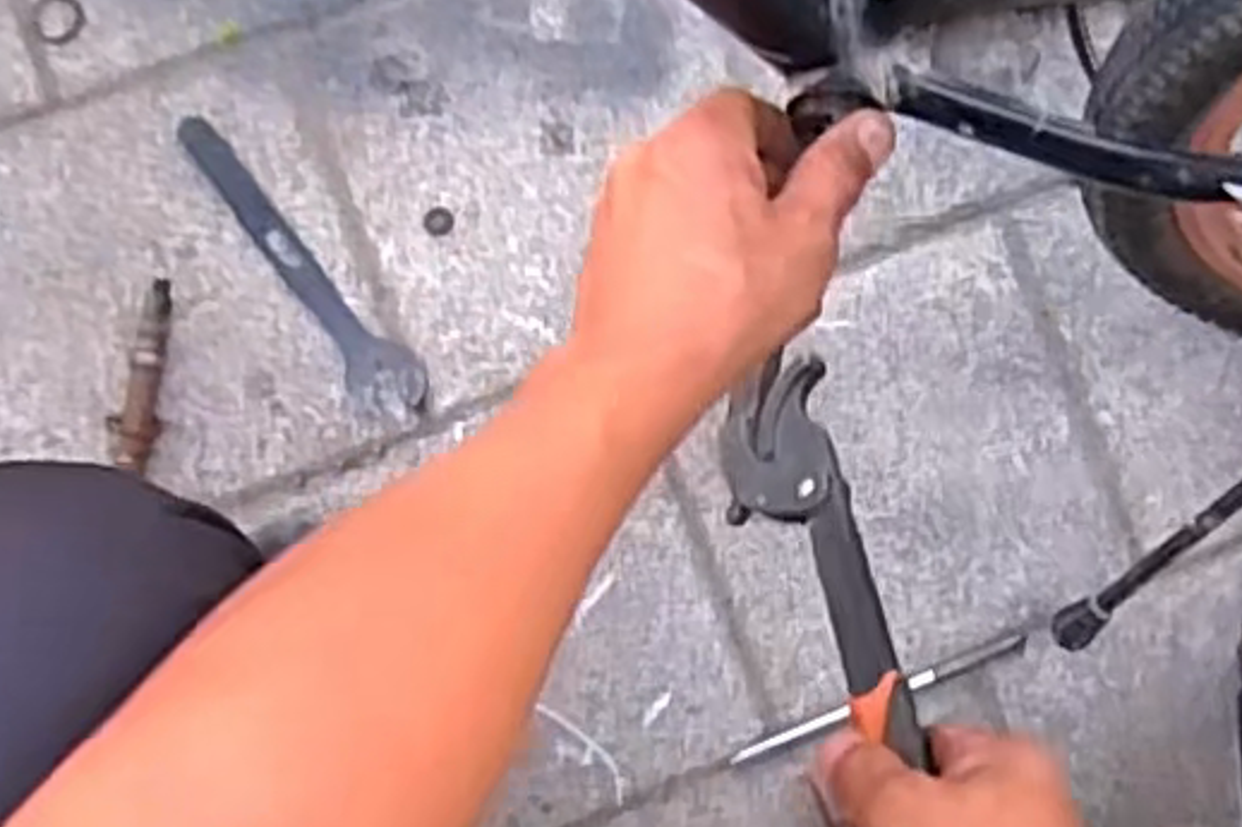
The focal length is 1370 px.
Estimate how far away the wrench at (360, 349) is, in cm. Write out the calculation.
Edges: (178, 137), (423, 418)
True size across the line of sight ≈ 21.9 cm
Apparent size = √((423 − 178)² + (418 − 137)²) = 373 px
Distance = focal length × true size ÷ apparent size = 1370 × 21.9 ÷ 373 = 80.4 cm
